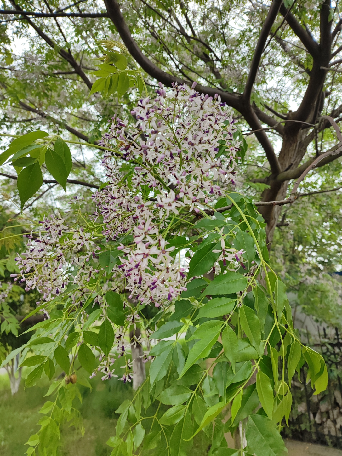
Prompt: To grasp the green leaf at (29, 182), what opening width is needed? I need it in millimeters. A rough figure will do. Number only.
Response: 25

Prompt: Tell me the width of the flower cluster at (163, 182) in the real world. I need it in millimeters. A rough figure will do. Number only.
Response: 144

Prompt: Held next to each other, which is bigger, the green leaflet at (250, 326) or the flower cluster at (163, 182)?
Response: flower cluster

